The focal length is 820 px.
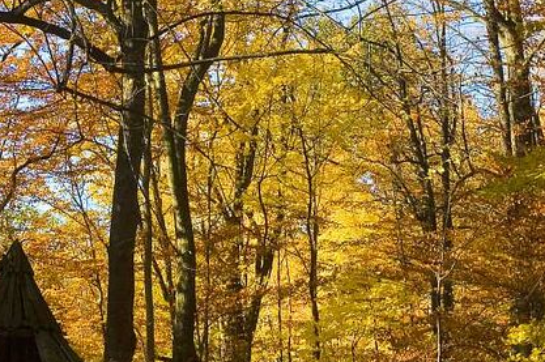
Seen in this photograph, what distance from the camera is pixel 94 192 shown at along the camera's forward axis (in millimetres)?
18596

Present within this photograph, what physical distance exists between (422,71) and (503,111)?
401 inches

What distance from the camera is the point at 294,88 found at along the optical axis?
17.1 m

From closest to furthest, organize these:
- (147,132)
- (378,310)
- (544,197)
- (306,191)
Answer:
(147,132), (544,197), (378,310), (306,191)

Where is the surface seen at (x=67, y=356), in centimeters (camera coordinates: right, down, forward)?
(-193, 165, 755)

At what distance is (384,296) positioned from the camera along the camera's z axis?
620 inches

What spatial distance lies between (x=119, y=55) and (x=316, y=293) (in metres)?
14.8

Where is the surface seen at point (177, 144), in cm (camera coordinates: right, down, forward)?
(-153, -58, 1299)

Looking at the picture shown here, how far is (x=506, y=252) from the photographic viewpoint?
12.8 metres

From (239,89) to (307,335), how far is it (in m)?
5.40

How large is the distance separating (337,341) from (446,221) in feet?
35.2

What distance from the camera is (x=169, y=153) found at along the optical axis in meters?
12.3

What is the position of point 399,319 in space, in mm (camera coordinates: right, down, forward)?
(2545, 2791, 16488)

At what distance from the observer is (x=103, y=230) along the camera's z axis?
1964 centimetres

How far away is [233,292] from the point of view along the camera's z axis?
1603 cm

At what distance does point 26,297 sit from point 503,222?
25.5ft

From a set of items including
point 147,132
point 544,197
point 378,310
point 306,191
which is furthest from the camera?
point 306,191

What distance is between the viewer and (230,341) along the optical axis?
58.3ft

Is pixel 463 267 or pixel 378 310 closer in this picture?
pixel 463 267

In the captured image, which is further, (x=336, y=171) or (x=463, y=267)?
(x=336, y=171)

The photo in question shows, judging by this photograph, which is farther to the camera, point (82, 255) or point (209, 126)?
point (82, 255)

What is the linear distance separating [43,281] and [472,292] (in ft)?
28.5

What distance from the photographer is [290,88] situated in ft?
56.7
